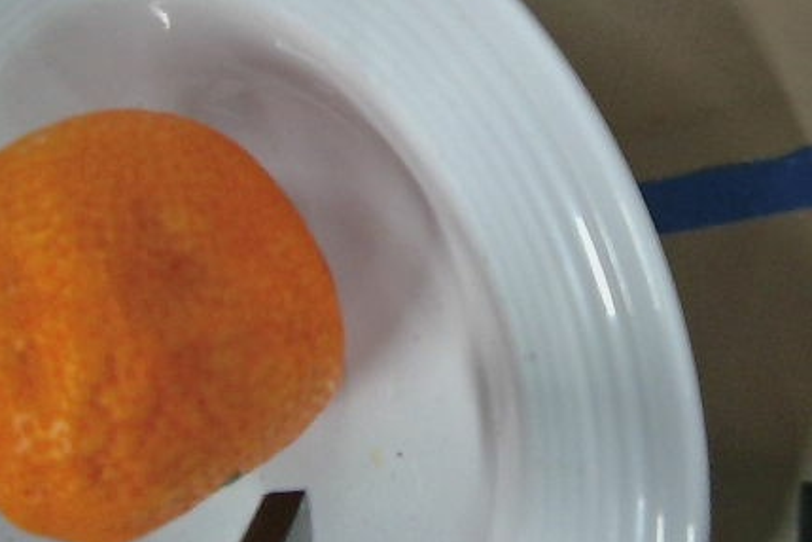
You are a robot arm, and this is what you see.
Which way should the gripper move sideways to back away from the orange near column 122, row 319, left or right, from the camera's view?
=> right
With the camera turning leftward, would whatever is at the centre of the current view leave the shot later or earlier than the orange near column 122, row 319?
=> earlier
